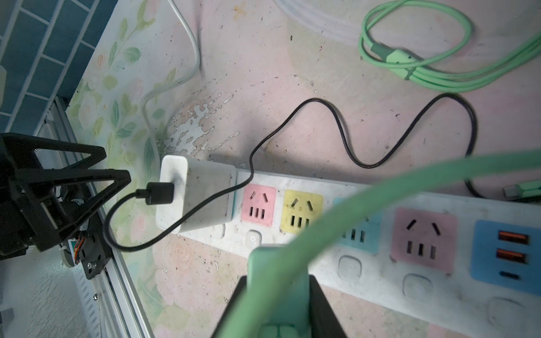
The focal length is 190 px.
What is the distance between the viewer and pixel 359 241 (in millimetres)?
141

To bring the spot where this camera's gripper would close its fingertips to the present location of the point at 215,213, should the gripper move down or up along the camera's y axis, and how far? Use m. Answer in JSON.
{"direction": "up", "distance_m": 0.020}

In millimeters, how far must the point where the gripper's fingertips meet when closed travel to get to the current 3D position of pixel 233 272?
143

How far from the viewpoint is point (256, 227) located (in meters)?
0.177

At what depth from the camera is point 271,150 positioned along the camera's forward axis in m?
0.209

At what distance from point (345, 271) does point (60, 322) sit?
557mm

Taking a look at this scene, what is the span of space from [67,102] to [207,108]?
46.9 cm

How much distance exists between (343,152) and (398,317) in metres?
0.135

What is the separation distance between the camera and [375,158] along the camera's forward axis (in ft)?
0.550

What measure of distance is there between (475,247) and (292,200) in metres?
0.120

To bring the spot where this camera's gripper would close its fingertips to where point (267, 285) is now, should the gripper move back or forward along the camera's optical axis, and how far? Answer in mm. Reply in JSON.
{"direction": "back", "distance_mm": 19}

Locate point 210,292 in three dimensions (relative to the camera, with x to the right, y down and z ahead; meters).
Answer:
(-0.079, 0.131, 0.230)

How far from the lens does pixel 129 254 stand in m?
0.299

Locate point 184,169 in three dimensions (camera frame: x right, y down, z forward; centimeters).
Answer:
(-6.7, -0.5, 14.0)

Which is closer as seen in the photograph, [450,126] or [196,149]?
[450,126]

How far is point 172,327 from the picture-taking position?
252mm

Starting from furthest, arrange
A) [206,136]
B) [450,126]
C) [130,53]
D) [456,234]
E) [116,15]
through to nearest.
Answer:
[116,15], [130,53], [206,136], [450,126], [456,234]

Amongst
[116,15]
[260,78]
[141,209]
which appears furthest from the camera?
[116,15]

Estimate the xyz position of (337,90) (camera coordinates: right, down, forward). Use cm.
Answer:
(6.1, -7.8, 18.4)

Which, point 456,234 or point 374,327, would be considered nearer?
point 456,234

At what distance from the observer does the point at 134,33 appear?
33.4cm

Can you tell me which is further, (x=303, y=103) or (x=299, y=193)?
(x=303, y=103)

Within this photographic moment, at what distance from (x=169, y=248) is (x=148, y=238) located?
0.047 m

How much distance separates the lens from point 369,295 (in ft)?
0.448

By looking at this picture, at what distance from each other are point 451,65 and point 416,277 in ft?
0.502

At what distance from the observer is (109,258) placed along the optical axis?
31.4 cm

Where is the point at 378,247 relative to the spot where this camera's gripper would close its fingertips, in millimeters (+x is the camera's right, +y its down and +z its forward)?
(75, -3, 42)
